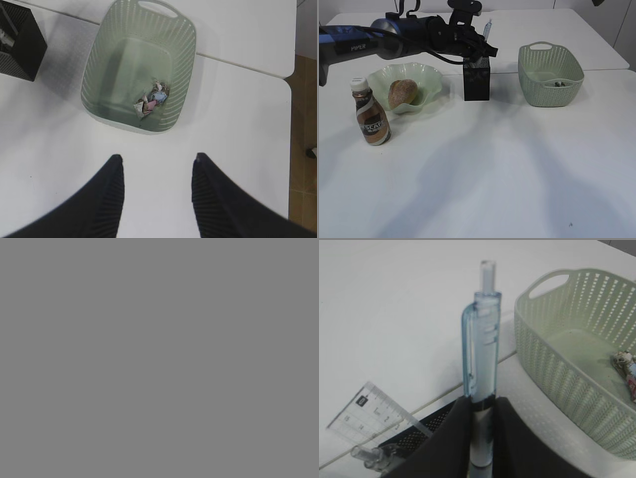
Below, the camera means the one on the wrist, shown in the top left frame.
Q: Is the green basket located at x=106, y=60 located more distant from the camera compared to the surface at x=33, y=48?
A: yes
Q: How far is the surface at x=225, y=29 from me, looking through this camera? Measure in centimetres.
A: The depth is 53.0 centimeters.
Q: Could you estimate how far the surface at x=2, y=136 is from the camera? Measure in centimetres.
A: The depth is 38.6 centimeters.
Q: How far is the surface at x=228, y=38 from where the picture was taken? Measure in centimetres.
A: The camera is 52.6 centimeters from the surface at x=228, y=38.
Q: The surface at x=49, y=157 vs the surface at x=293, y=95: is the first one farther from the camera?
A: no
